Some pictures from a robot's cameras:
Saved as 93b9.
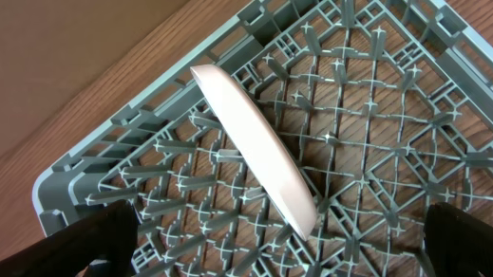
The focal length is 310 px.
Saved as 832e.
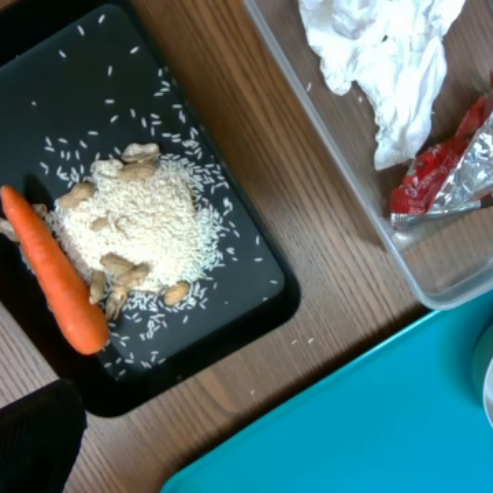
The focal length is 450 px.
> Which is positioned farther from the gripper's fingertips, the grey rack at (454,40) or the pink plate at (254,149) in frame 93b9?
grey rack
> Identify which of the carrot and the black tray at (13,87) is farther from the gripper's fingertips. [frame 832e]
black tray
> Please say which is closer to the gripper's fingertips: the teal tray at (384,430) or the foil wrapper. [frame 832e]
foil wrapper
